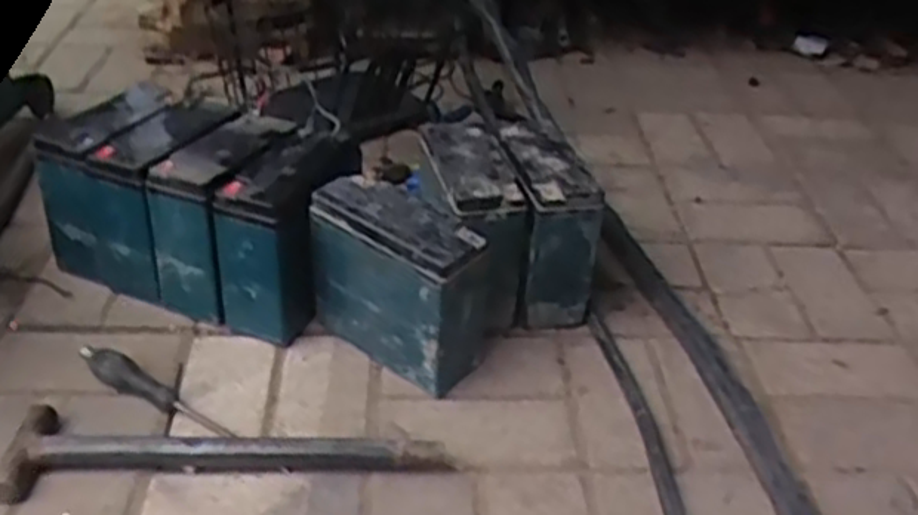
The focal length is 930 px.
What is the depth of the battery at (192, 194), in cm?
100.3
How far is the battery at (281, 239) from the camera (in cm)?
97.8
